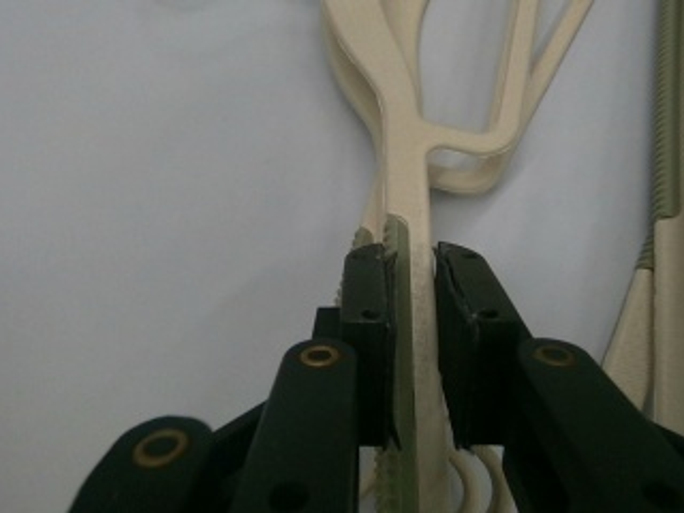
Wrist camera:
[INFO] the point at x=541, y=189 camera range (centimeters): 13.9
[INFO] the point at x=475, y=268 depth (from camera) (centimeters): 9.0
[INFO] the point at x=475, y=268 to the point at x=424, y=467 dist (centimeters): 3.8
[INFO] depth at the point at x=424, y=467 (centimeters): 8.4
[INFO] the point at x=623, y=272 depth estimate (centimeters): 12.8
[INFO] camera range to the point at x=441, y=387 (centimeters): 9.1
